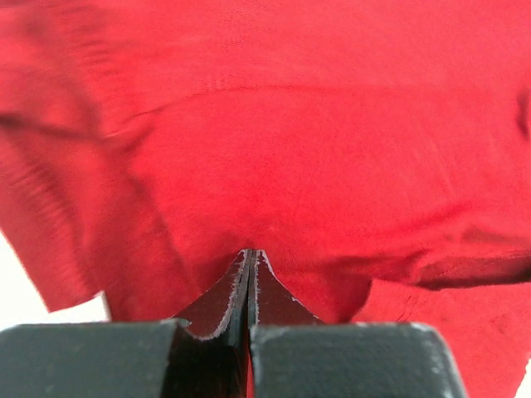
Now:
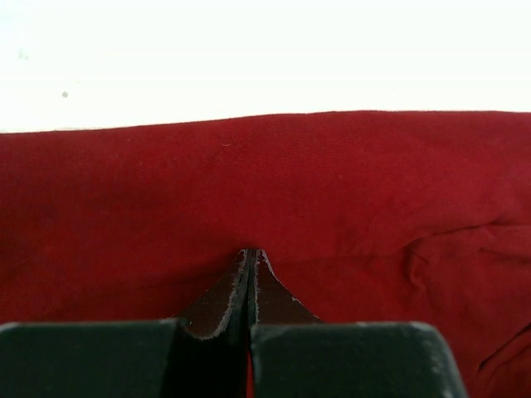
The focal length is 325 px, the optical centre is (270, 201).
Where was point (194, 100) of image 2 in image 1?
out of view
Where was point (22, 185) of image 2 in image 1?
out of view
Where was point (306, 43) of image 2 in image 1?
out of view
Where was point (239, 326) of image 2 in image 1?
on the gripper
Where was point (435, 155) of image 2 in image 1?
out of view
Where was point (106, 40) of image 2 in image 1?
out of view
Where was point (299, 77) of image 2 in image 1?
out of view
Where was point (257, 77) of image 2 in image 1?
out of view
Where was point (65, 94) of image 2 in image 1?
out of view
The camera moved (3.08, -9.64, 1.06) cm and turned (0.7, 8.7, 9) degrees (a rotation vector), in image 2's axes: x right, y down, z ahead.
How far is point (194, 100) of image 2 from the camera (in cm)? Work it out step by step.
Same point in image 1: out of view, so can't triangulate
Estimated depth ≈ 14.0 cm
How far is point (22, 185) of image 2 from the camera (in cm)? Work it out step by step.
Same point in image 1: out of view, so can't triangulate
Estimated depth ≈ 11.7 cm
